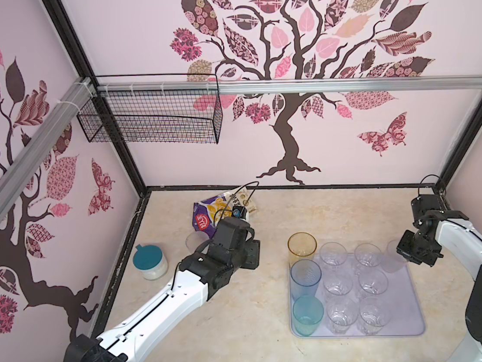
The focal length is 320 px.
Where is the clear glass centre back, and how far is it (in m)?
(374, 316), 0.893 m
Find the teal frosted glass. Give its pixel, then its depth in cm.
(307, 311), 89.7 cm
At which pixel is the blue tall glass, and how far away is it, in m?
(302, 283), 0.817 m
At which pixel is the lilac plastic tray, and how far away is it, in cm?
(352, 294), 94.9 cm
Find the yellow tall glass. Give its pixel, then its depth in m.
(303, 246), 0.905 m
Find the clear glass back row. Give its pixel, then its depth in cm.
(370, 286), 95.6 cm
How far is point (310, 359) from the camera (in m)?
0.842
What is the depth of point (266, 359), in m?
0.838
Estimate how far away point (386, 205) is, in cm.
118.1
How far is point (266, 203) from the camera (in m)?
1.186
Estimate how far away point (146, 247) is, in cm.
96.7
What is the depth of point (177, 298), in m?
0.515
